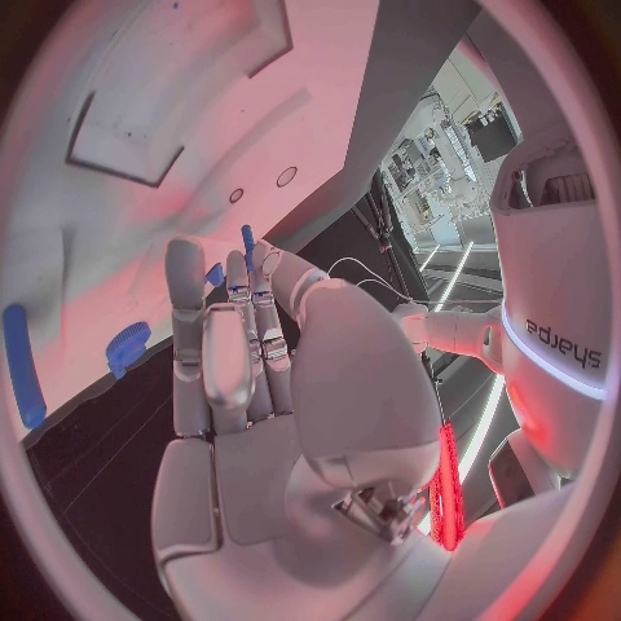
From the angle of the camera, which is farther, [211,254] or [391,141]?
[391,141]

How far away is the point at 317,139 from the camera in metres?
0.126

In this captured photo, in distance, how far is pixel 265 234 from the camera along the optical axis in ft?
0.849

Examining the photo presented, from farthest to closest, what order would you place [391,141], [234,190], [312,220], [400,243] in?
1. [400,243]
2. [312,220]
3. [391,141]
4. [234,190]

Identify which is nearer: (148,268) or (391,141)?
(148,268)

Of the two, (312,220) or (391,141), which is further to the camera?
(312,220)

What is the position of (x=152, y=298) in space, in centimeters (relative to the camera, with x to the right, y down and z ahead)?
(-15.8, -1.0, 14.0)

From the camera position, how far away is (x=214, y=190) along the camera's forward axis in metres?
0.098

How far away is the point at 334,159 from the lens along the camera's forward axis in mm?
182

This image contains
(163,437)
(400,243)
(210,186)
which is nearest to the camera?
(210,186)

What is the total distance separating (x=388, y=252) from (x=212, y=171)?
0.700 metres

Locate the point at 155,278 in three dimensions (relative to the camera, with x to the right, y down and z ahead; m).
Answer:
(-0.134, -0.023, 0.123)

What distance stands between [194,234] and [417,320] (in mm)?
531

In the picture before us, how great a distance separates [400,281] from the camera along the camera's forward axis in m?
0.633

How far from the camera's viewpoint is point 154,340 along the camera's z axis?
0.240 m

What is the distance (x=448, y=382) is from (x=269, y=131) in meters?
4.020

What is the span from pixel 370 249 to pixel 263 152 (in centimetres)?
70.8

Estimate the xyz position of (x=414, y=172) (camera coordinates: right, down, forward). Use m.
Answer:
(2.030, -2.029, 2.444)

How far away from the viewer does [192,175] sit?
0.242ft

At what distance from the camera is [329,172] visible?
0.687 ft

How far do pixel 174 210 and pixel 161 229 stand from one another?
0.051 feet

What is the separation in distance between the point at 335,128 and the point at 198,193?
4.99 inches

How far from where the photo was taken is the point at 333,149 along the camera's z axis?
15.7cm
